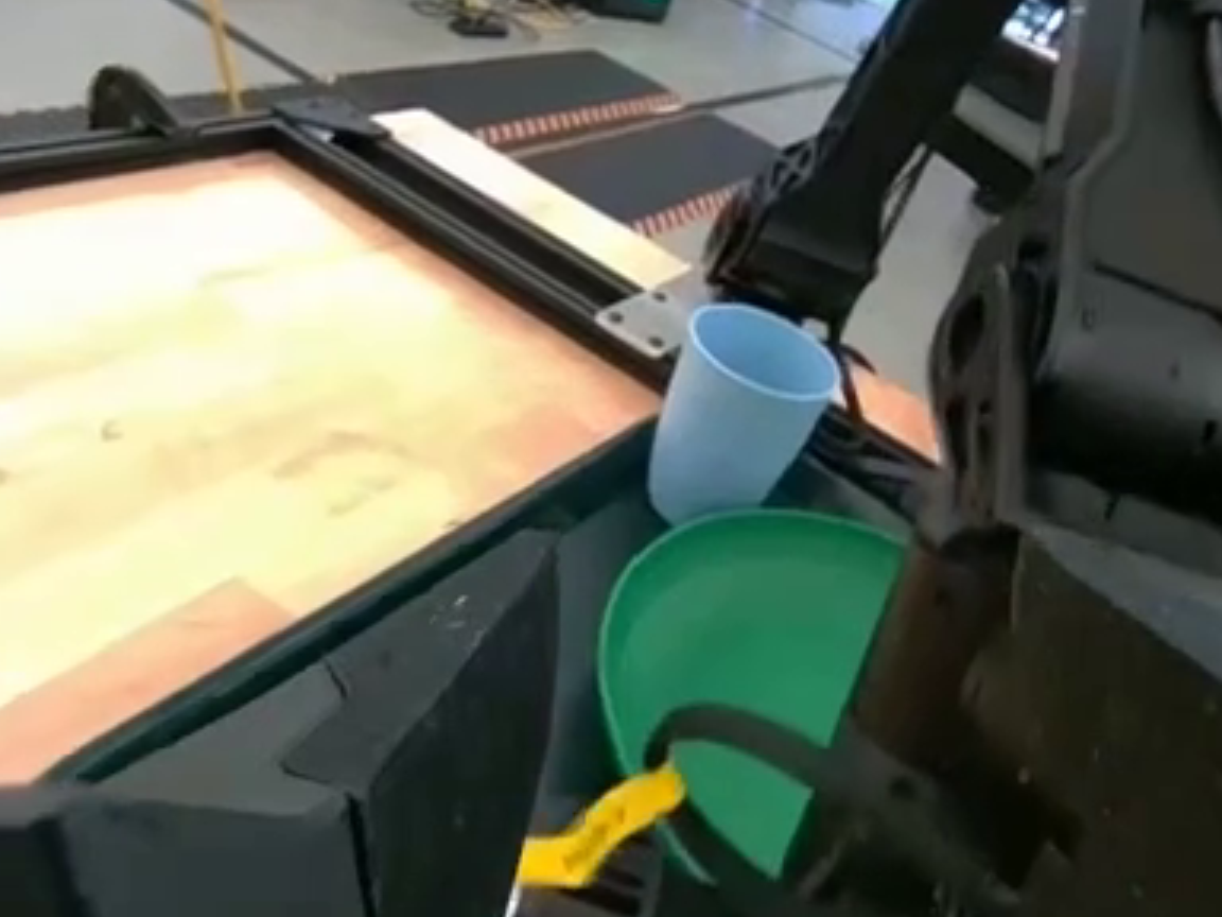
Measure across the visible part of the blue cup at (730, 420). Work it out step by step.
True size ≈ 7.0 cm
Opposite edges: (666, 401), (803, 442)
Size in pixels = √((803 - 666)² + (442 - 401)²) = 143 px
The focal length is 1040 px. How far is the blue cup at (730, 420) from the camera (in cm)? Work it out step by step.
Distance = focal length × true size / size in pixels = 1040 × 7.0 / 143 = 50.9 cm
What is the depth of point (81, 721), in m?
0.346
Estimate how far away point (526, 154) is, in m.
3.159
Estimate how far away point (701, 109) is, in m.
4.114
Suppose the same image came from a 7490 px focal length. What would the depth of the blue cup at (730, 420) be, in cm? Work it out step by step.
Distance = focal length × true size / size in pixels = 7490 × 7.0 / 143 = 366.6 cm
